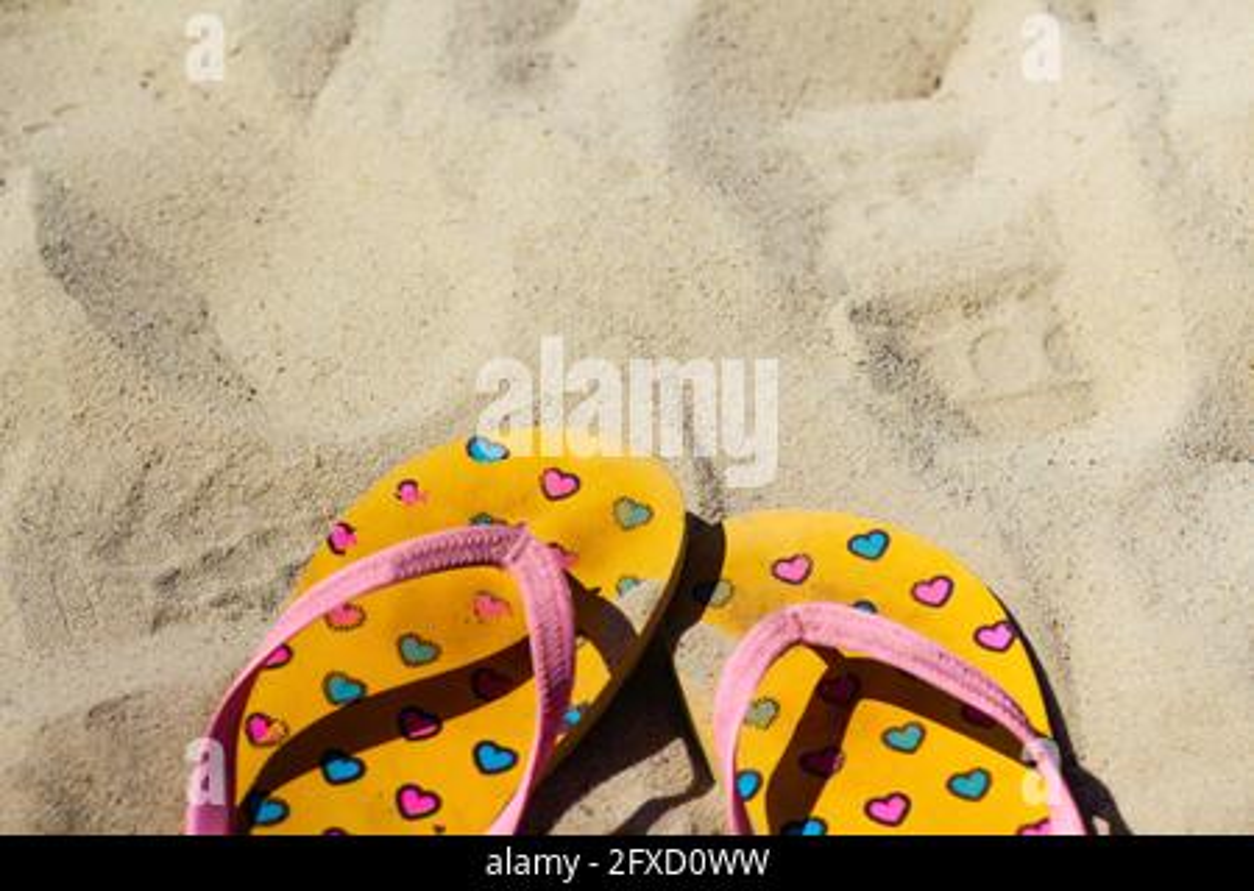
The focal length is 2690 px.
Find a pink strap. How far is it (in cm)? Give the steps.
Location: (411, 566)
Opposite edges: (210, 725), (569, 588)
Span in pixels = sqrt((569 - 210)^2 + (725 - 588)^2) = 384 px
Actual span: about 9.4 cm
Depth = focal length * actual span / span in pixels = 2690 * 9.4 / 384 = 65.8 cm
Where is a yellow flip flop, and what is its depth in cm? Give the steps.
Location: (450, 644)
Opposite edges: (193, 828), (661, 466)
Span in pixels = sqrt((661 - 193)^2 + (828 - 466)^2) = 592 px
Actual span: about 14.7 cm
Depth = focal length * actual span / span in pixels = 2690 * 14.7 / 592 = 66.8 cm
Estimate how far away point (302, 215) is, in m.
0.797
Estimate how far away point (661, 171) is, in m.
0.789
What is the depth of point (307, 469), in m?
0.717
